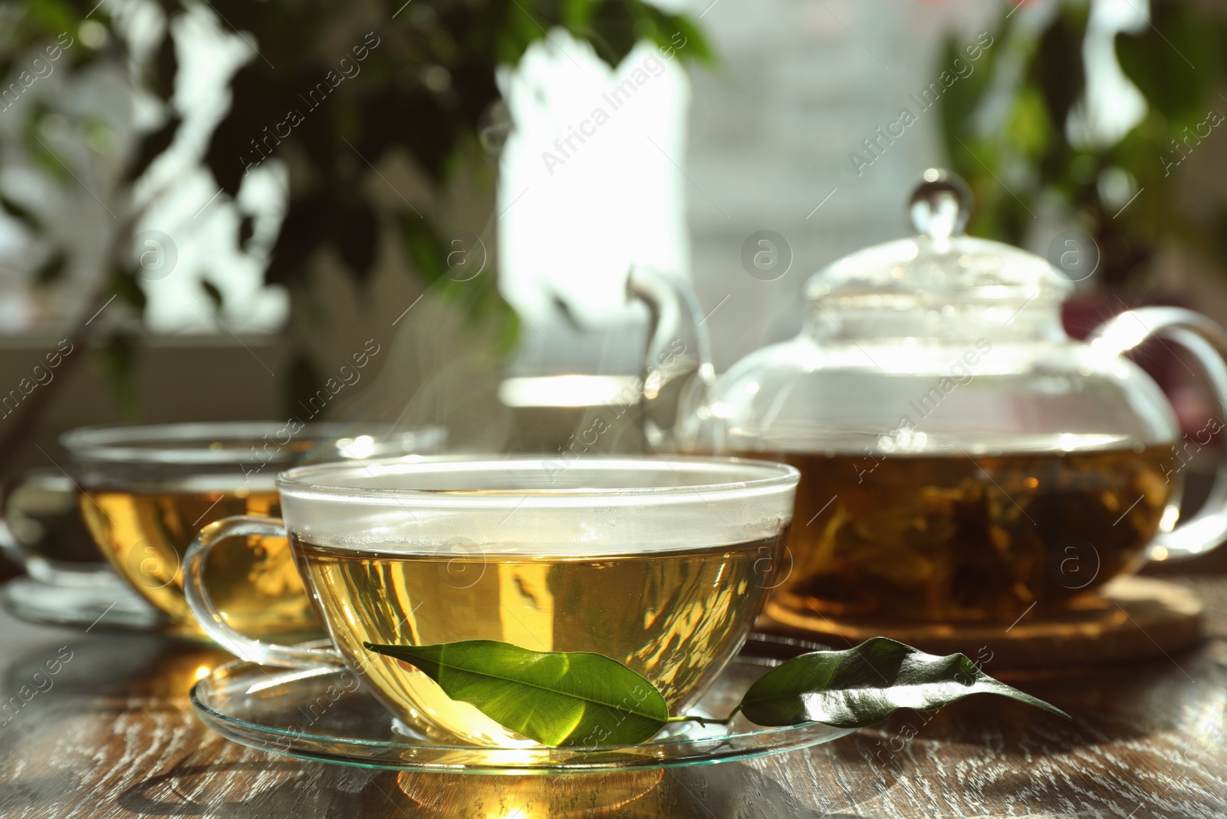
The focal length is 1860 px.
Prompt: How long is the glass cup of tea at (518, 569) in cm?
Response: 11.9 centimetres.

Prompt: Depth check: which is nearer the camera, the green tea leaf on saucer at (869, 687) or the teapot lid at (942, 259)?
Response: The green tea leaf on saucer.

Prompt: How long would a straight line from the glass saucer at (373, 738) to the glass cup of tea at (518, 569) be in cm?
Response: 4.9 centimetres.

